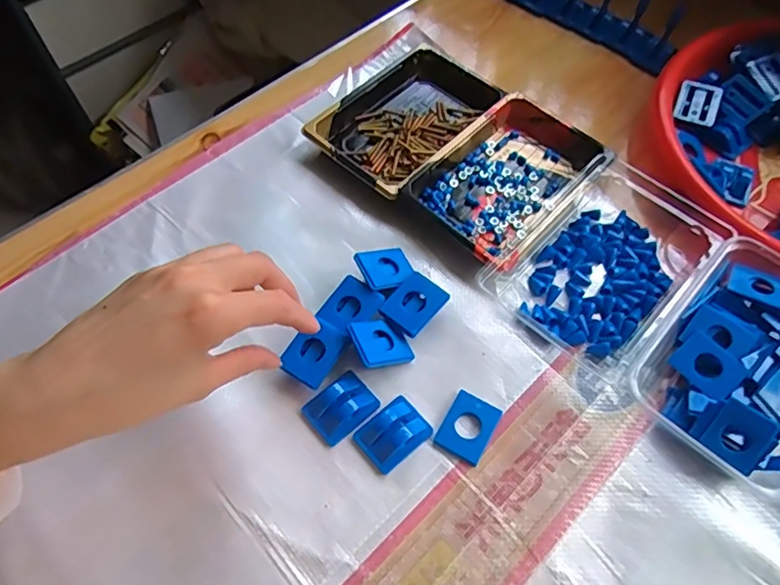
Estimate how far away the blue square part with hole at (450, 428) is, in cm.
37.3
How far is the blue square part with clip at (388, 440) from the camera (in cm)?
36.7
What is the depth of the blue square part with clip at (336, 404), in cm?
37.4
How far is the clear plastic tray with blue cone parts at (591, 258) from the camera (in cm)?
42.7
